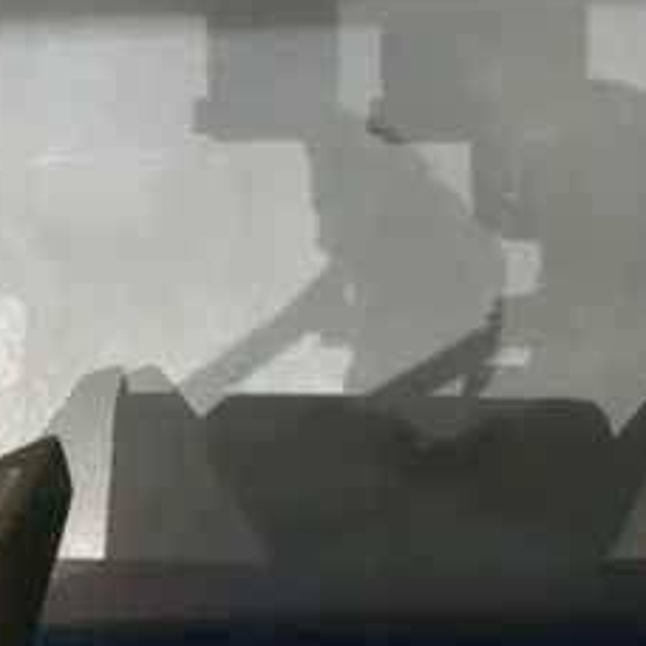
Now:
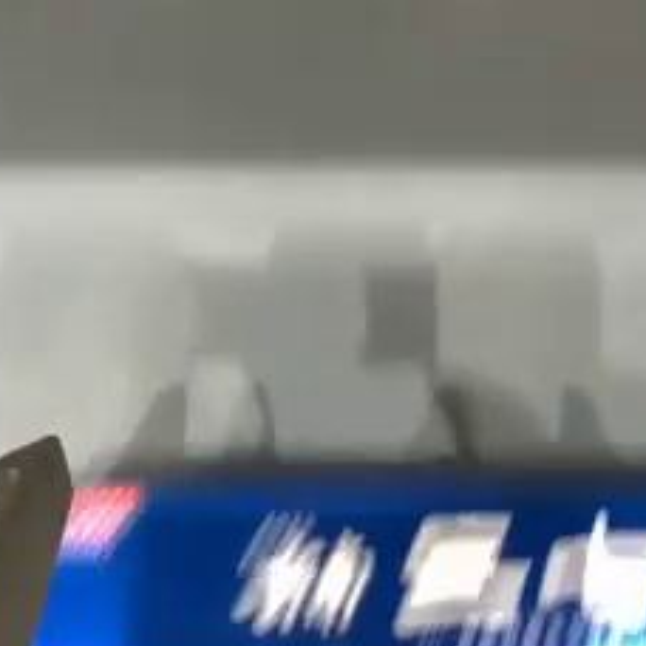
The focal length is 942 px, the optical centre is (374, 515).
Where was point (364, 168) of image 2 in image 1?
[315, 35]
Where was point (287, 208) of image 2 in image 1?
[183, 115]
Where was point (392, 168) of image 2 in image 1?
[365, 34]
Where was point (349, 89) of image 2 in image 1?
out of view
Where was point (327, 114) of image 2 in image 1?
out of view
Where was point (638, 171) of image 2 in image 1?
out of view
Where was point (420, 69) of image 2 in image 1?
out of view
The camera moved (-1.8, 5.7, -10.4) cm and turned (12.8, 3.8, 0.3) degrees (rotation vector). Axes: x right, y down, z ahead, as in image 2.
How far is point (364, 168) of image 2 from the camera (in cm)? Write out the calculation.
Same point in image 1: (315, 35)
Lens distortion: small
Without the rotation = (315, 35) rotated by (-12.8, -3.8, -0.3) degrees = (257, 275)
Disparity in x = 257 - 364 = -107 px
Pixels from centre = 257 - 374 = -117 px
Depth = (focal length × move right - pixels from centre × move ahead) / disparity = (942 × (-1.8) - (-117) × (-10.4)) / (-107) = (-1695.6 - 1216.8) / (-107) = -2912.4 / (-107) = 27.2 cm
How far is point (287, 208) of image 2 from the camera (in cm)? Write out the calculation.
Same point in image 1: (183, 115)
Lens distortion: small
Without the rotation = (183, 115) rotated by (-12.8, -3.8, -0.3) degrees = (130, 342)
Disparity in x = 130 - 287 = -157 px
Pixels from centre = 130 - 374 = -244 px
Depth = (focal length × move right - pixels from centre × move ahead) / disparity = (942 × (-1.8) - (-244) × (-10.4)) / (-157) = (-1695.6 - 2537.6) / (-157) = -4233.2 / (-157) = 27.0 cm
